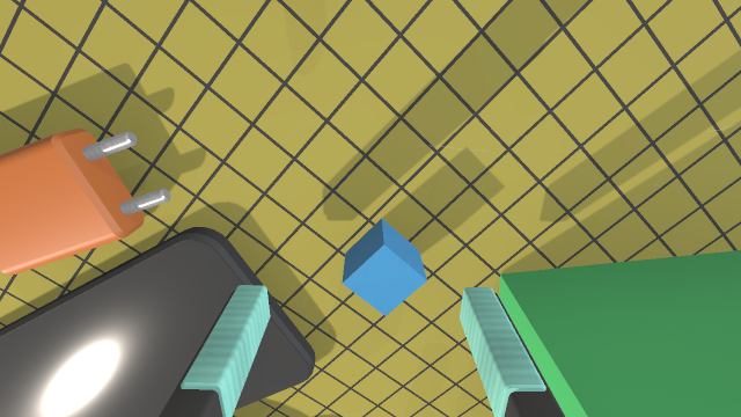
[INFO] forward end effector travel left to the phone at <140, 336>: 12 millimeters
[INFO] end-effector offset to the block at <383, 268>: right 6 millimeters, up 12 millimeters, forward 1 millimeter
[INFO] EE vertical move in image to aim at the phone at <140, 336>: down
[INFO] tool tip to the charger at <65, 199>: 95 millimeters
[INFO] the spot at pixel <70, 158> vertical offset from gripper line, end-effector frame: up 46 millimeters
